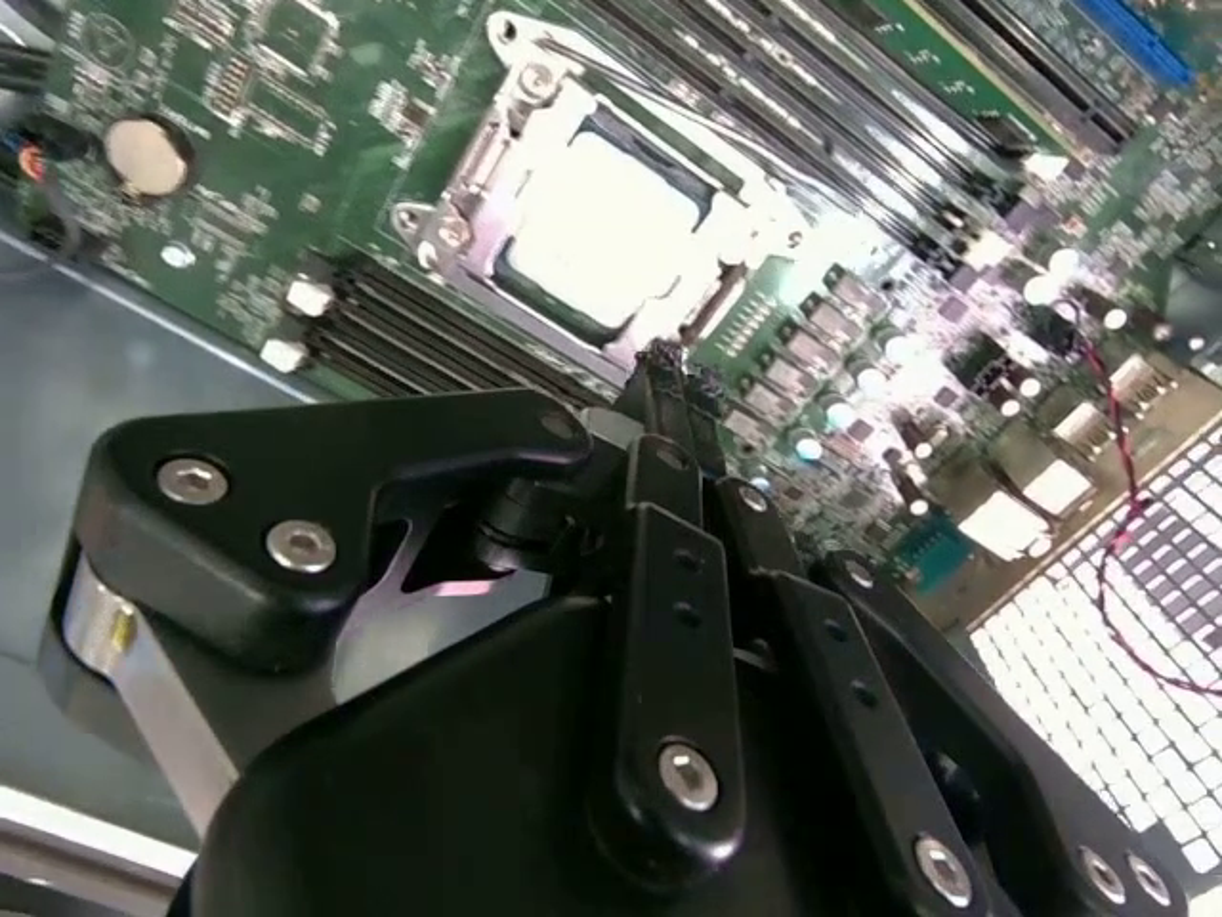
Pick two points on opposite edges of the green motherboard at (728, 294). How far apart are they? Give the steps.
Real size: about 30.1 cm
Edges: (153, 294), (1165, 294)
Size in the image = 1165 - 153 = 1012 px
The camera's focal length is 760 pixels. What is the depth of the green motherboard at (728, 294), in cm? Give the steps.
Distance = focal length * real size / size in the image = 760 * 30.1 / 1012 = 22.6 cm
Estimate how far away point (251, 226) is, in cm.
21.5
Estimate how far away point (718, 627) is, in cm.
8.3
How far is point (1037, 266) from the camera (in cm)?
21.6
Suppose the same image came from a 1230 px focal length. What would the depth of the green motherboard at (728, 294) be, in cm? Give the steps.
Distance = focal length * real size / size in the image = 1230 * 30.1 / 1012 = 36.6 cm
